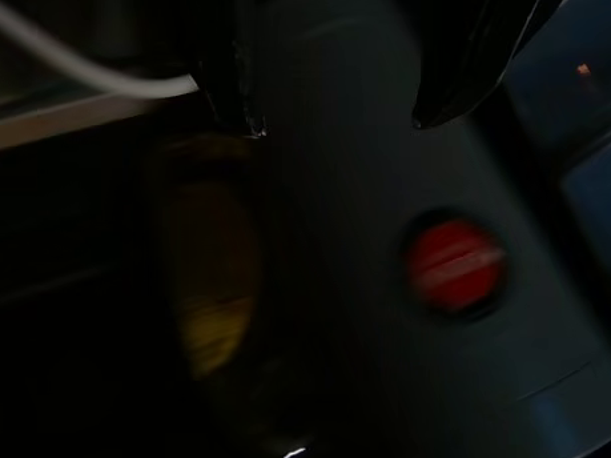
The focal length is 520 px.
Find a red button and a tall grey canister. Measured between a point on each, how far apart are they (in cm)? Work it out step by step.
Red button: at (453, 265), depth ≈ 21.2 cm
Tall grey canister: at (398, 270), depth ≈ 21.5 cm
Gap across the image ≈ 2.2 cm
Depth gap = 21.5 − 21.2 = 0.3 cm
Straight-line distance = √(gap across the image² + depth gap²) = √(2.2² + 0.3²) = 2.2 cm
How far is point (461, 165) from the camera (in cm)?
23.6
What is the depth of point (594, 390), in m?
0.208
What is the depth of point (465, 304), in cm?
20.8
